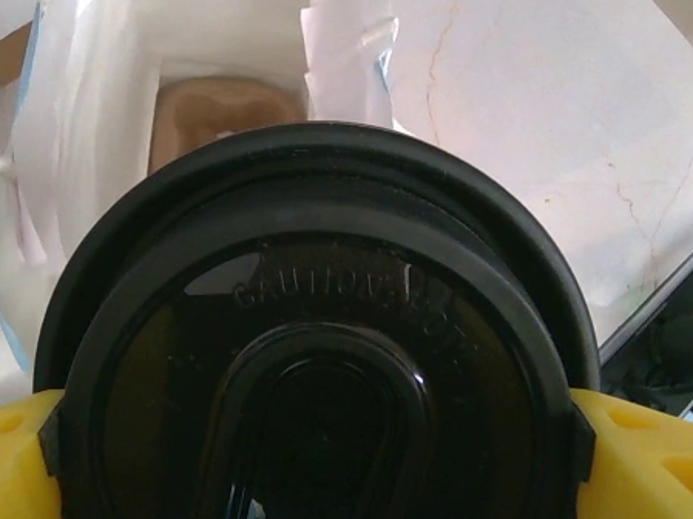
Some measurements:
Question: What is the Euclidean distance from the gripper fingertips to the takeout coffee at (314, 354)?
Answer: About 1.7cm.

